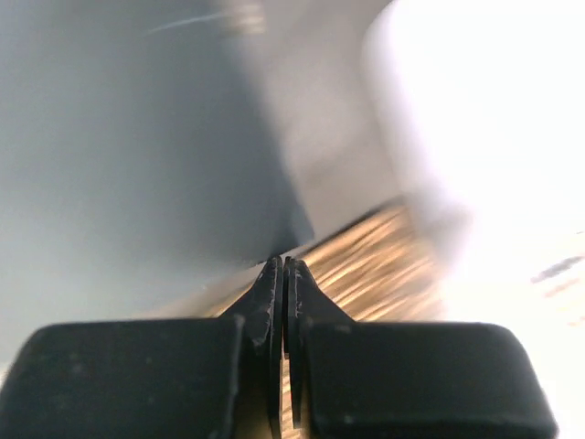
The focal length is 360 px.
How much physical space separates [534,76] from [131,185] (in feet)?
0.672

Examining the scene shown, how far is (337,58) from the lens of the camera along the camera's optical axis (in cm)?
14.1

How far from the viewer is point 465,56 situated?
15.9 centimetres

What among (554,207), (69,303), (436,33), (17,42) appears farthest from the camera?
(554,207)

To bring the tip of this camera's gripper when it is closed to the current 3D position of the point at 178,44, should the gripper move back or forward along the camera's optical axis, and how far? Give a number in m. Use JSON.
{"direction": "back", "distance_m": 0.032}

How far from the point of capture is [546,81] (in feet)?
0.622

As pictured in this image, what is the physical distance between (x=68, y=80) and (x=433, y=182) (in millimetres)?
199

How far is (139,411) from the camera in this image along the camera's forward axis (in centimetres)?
2.9

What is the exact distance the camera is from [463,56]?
159 millimetres

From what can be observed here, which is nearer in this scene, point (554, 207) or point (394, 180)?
point (394, 180)

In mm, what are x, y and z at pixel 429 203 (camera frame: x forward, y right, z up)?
(243, 92, 11)

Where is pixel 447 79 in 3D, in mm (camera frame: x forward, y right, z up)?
(166, 72, 66)

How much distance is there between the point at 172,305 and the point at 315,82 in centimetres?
16.3

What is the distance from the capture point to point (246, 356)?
0.044m

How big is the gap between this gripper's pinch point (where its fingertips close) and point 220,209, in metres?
0.052

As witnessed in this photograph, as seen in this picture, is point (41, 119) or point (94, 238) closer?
point (41, 119)

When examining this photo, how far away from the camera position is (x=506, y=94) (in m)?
0.187

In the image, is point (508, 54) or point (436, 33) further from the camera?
point (508, 54)

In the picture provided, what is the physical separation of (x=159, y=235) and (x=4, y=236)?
0.062 meters

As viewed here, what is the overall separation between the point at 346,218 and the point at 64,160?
0.151 metres

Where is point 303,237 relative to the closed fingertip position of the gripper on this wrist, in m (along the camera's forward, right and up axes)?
(0.074, 0.009, 0.007)

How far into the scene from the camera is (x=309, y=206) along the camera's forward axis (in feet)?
0.664

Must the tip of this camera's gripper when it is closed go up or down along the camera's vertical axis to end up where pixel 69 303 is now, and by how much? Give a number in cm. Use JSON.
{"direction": "down", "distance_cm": 2.8}

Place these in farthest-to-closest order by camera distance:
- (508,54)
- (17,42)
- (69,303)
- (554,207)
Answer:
(554,207) → (69,303) → (508,54) → (17,42)

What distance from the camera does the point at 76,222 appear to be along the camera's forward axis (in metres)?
0.156

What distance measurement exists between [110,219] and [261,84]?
91mm

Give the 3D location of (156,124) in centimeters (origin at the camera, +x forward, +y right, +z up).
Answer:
(13.5, -5.2, 3.6)
